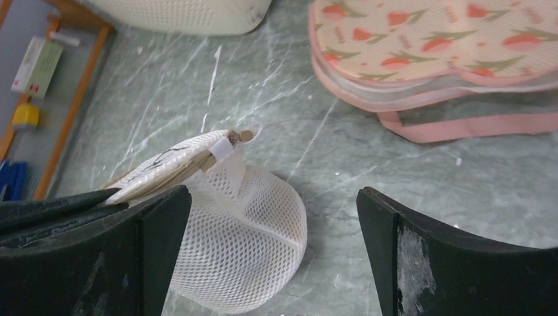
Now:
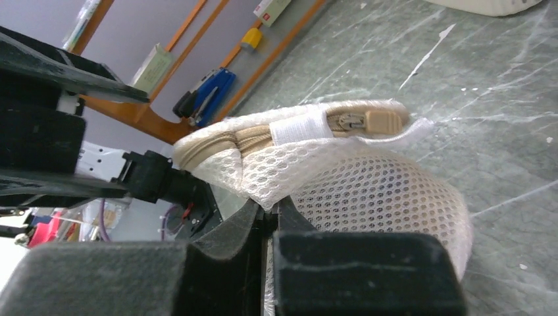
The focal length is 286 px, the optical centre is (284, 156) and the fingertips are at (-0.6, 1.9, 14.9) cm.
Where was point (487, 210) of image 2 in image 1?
[304, 154]
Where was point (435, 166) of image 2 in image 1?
[262, 144]
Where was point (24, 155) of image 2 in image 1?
out of view
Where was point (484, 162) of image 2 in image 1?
[287, 126]
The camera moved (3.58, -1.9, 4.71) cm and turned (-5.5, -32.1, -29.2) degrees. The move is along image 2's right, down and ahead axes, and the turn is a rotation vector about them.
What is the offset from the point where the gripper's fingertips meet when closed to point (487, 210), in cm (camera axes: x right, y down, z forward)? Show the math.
Same point in image 1: (304, 154)
Lens distortion: small
Corrected for the turn = (304, 154) rotated by (5.5, 32.1, 29.2) degrees = (490, 183)
Disparity in y = 183 - 210 = -27 px
Pixels from centre = 183 - 156 = 27 px
Depth = (focal length · move down - pixels from centre · move ahead) / disparity = (286 · (-1.9) - 27 · 4.71) / (-27) = (-543.4 - 127.17) / (-27) = -670.57 / (-27) = 24.8 cm
Right of the camera ≈ 17.8 cm
Down from the camera ≈ 4.7 cm
From the fingertips = (right, down, depth) - fingertips = (17.8, 4.7, 24.8) - (-0.6, 1.9, 14.9) = (18.4, 2.8, 9.9) cm
Is that point where the fingertips would close? no
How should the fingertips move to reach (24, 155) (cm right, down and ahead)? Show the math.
Same point in image 1: out of view, so can't triangulate
Depth by eye ≈ 16.3 cm
Right of the camera ≈ -15.0 cm
Down from the camera ≈ -0.1 cm
From the fingertips = (right, down, depth) - fingertips = (-15.0, -0.1, 16.3) - (-0.6, 1.9, 14.9) = (-14.4, -2.0, 1.4) cm
Is that point where the fingertips would close? no
